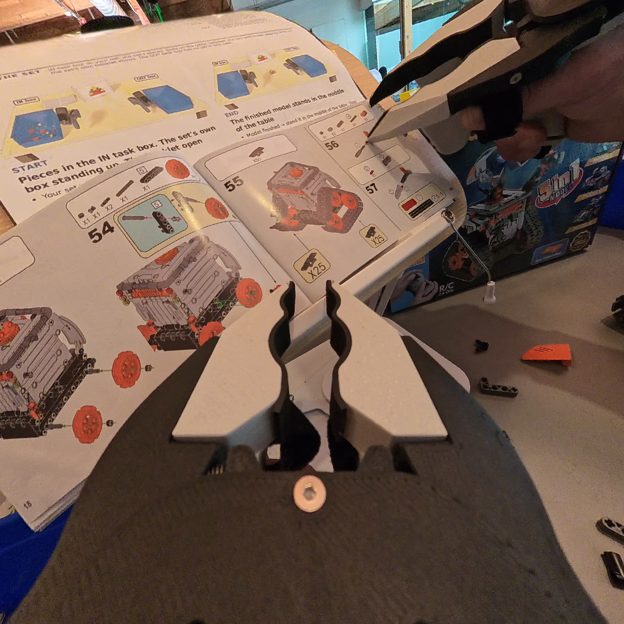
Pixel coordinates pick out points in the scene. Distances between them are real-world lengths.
- Distance (the spot at pixel [111, 408], the spot at pixel [561, 234]): 20.8 in
- the spot at pixel [43, 516]–the spot at pixel [499, 445] distance: 7.6 in
- distance camera to the spot at pixel [111, 408]: 5.0 in
- dist the spot at pixel [452, 286] to the spot at pixel [344, 349]: 13.9 in
- the spot at pixel [350, 117] depth: 8.7 in
- the spot at pixel [344, 349] z-depth: 3.6 in
